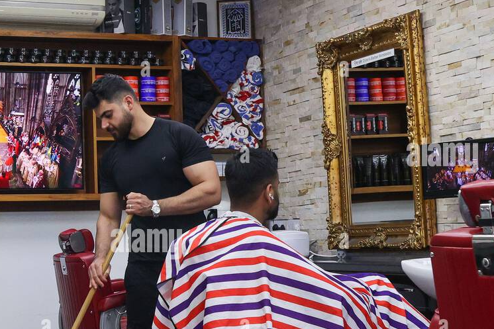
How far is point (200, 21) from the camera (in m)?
5.574
